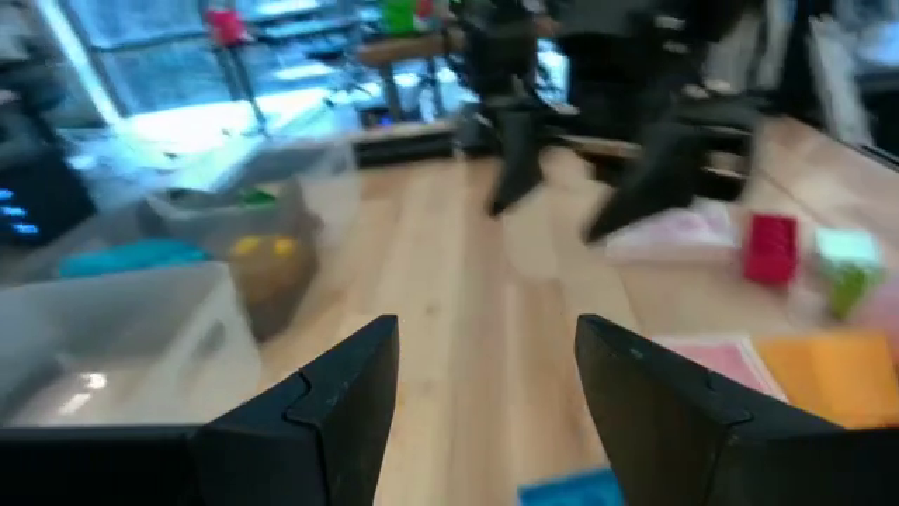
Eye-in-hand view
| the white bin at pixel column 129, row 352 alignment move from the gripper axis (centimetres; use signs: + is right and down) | (-26.3, 13.4) |
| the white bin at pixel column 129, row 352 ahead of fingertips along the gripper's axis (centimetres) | 20.8 |
